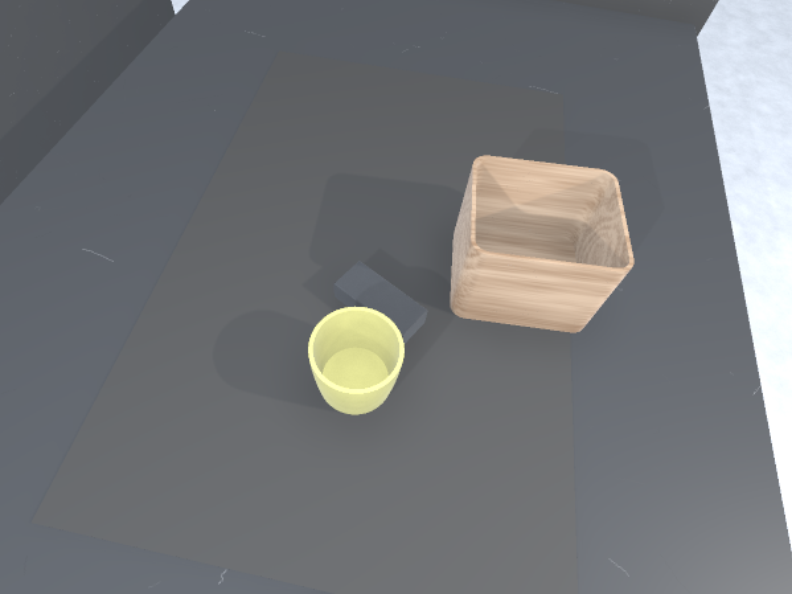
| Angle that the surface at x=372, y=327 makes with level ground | 86 degrees |
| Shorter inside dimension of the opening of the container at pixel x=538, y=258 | 9 centimetres |
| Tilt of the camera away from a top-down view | 32 degrees |
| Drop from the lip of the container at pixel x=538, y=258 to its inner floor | 8 centimetres |
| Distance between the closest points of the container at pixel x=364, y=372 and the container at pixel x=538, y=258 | 7 centimetres |
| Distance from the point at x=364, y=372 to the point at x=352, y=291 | 6 centimetres |
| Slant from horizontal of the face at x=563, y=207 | 90 degrees |
